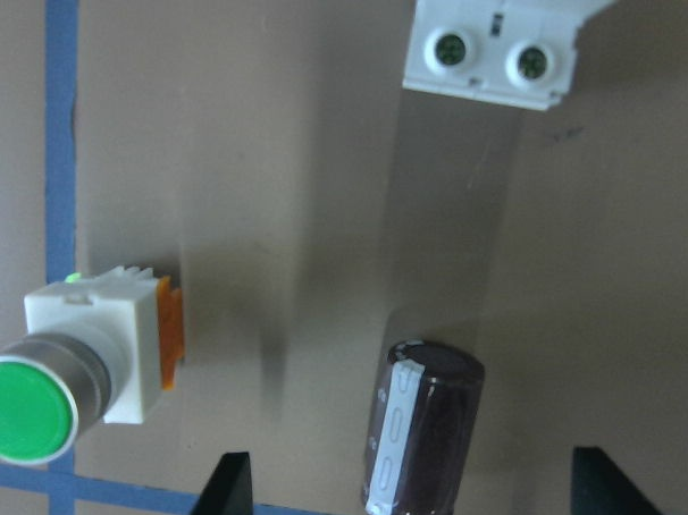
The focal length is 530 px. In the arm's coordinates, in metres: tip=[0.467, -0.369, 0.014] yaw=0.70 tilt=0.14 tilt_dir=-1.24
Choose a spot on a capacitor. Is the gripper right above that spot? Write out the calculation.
Capacitor: at (427, 391)
Going straight down, the gripper lands at: (407, 462)
Gap right in the image ≈ 0.006 m
Gap up in the image ≈ 0.025 m
Image right, in the arm's axes = (cos(yaw), sin(yaw)) = (cos(0.70), sin(0.70)) = (0.765, 0.644)
Image up, in the arm's axes = (-sin(yaw), cos(yaw)) = (-0.644, 0.765)
Move = gap right × image right + gap up × image up = 0.006 × (0.765, 0.644) + 0.025 × (-0.644, 0.765) = (-0.012, 0.023) m
New position = tip + move = (0.467, -0.369) + (-0.012, 0.023) = (0.455, -0.346) m
Length of the move = √((-0.012)² + 0.023²) = 0.026 m
Lined up (within 0.02 m)? 0.026 ≥ 0.02, so no
